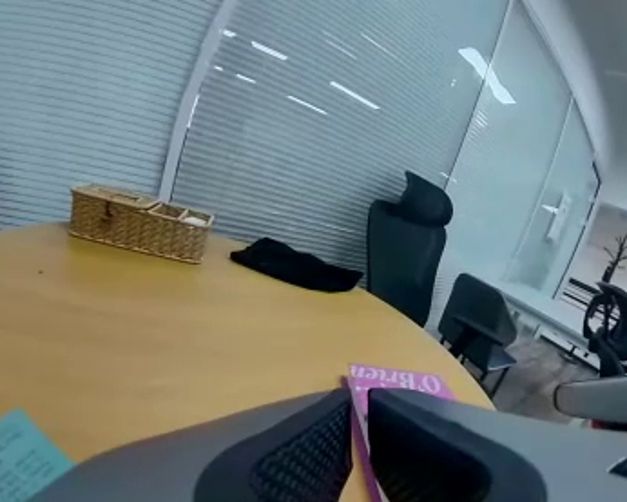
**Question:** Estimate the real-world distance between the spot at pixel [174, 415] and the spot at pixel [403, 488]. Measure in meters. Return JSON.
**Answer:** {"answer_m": 0.244}

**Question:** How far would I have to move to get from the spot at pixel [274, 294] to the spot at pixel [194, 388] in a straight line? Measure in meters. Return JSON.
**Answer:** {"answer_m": 0.301}

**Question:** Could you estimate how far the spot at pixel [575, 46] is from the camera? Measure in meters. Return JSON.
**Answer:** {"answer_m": 1.207}

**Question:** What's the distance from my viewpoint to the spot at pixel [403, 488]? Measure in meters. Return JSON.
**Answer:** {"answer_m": 0.075}

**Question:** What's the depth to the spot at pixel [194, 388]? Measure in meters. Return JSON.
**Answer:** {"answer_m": 0.278}

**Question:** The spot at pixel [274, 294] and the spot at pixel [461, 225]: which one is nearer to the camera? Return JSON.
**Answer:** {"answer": "spot at pixel [274, 294]"}

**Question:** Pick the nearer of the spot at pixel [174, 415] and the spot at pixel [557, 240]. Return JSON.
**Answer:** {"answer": "spot at pixel [174, 415]"}

